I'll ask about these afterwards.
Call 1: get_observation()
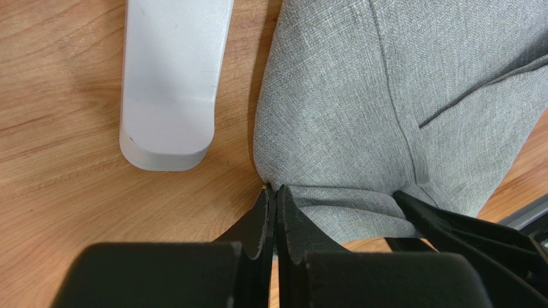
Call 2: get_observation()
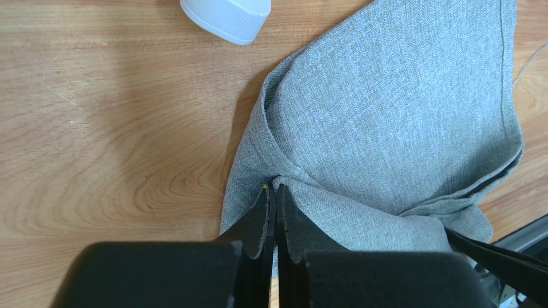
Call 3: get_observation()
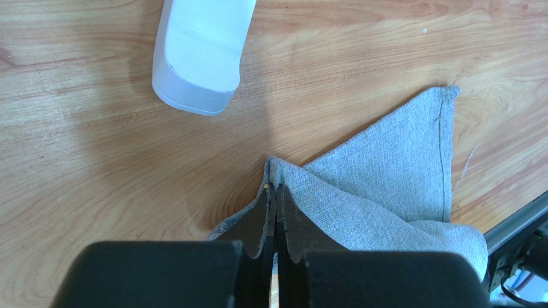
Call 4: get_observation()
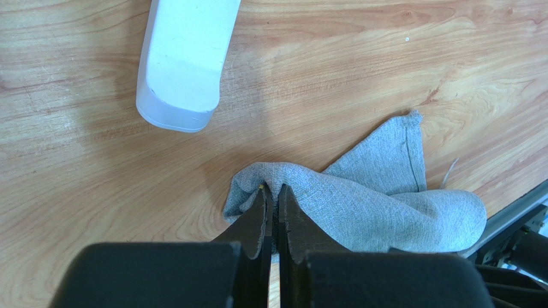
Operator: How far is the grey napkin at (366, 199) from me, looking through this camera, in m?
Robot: 0.184 meters
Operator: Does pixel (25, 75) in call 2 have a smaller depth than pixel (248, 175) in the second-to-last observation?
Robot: yes
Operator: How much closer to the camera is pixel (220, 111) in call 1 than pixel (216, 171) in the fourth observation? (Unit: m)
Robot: 0.032 meters
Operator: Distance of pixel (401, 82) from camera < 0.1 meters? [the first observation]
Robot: no
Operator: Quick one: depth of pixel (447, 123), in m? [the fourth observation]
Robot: 0.251 meters
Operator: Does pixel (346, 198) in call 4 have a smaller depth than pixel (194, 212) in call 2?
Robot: no
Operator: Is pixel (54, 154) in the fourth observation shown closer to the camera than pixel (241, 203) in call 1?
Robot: yes
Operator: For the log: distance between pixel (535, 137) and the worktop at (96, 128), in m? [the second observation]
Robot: 0.391 meters
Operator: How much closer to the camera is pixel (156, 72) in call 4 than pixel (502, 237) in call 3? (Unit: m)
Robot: 0.282 meters
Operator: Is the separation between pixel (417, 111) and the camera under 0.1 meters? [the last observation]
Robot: no
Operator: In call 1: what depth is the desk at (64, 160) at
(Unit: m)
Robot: 0.104 meters
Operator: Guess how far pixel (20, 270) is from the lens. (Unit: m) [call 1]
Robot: 0.117 meters
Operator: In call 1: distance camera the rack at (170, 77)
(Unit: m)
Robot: 0.086 meters
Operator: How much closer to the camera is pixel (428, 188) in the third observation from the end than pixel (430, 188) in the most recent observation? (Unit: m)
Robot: 0.050 meters
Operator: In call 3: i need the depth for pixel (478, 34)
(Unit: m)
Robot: 0.216 meters
